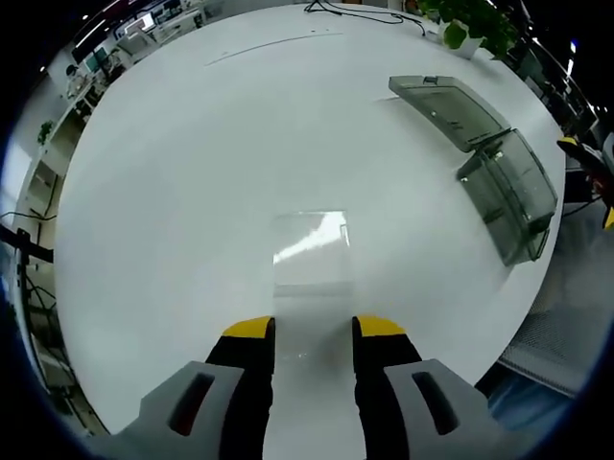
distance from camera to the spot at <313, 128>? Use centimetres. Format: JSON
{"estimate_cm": 17.3}

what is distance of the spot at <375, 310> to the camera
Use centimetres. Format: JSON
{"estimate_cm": 12.5}

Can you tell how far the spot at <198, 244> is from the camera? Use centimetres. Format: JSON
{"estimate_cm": 13.8}

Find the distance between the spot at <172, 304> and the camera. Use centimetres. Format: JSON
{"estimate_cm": 12.3}

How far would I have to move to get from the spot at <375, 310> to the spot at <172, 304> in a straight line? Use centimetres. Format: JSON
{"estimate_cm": 15.3}

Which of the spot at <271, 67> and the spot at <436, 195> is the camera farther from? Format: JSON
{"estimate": "spot at <271, 67>"}

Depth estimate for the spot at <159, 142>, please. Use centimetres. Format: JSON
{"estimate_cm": 17.6}

